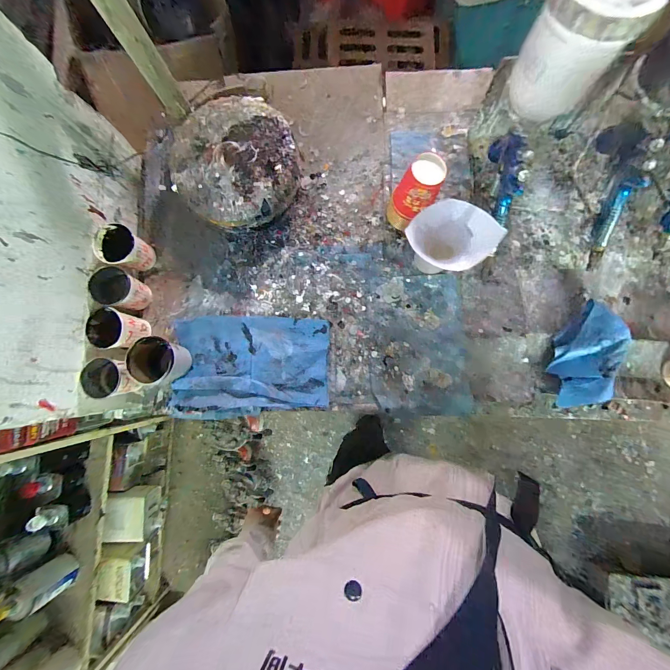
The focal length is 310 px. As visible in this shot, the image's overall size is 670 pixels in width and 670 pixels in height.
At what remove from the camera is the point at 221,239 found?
0.585 meters

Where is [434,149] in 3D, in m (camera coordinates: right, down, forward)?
(0.187, -0.349, 0.587)

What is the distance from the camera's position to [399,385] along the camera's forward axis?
1.771 feet

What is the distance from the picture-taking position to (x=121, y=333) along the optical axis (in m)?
0.482

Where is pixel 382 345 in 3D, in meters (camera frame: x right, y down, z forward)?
(0.084, 0.019, 0.554)

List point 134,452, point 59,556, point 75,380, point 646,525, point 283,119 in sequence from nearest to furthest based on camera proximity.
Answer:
point 75,380 < point 283,119 < point 59,556 < point 134,452 < point 646,525

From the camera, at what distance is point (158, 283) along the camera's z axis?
571 millimetres

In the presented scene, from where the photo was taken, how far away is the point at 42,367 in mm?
410

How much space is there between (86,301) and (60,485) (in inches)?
23.67

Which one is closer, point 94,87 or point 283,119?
point 283,119

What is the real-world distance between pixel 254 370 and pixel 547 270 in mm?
545

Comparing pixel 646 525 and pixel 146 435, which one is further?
pixel 646 525

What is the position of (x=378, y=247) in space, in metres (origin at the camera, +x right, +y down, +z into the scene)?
(0.080, -0.159, 0.572)

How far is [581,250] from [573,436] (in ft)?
3.730

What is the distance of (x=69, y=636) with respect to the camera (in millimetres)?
751

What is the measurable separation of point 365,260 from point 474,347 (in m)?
0.245

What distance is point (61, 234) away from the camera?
0.422 meters

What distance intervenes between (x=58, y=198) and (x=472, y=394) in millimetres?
676

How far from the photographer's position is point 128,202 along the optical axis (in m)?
0.545

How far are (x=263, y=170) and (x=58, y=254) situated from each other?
1.043ft

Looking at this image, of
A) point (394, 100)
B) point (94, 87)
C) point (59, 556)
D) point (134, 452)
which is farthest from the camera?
point (134, 452)

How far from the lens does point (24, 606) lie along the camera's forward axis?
69.5cm

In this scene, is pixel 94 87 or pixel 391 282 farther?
pixel 94 87
